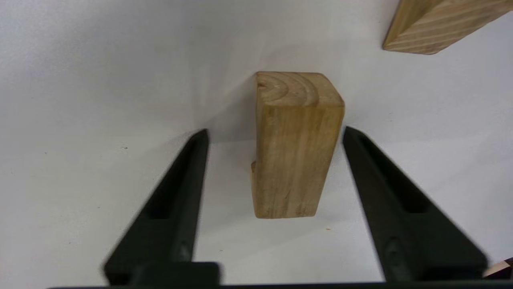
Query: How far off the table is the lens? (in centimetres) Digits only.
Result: 10.4
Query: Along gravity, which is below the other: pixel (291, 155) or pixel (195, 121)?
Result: pixel (195, 121)
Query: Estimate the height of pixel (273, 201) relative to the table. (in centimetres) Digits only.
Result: 2.9
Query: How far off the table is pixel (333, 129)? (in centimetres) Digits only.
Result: 2.9
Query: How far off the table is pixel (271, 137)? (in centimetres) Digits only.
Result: 2.9
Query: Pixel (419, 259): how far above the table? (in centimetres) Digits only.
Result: 7.3
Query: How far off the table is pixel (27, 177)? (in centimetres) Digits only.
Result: 0.0
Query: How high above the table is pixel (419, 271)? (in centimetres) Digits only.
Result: 7.5
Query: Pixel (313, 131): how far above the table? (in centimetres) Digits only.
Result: 2.9
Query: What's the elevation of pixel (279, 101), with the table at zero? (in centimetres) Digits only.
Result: 2.5
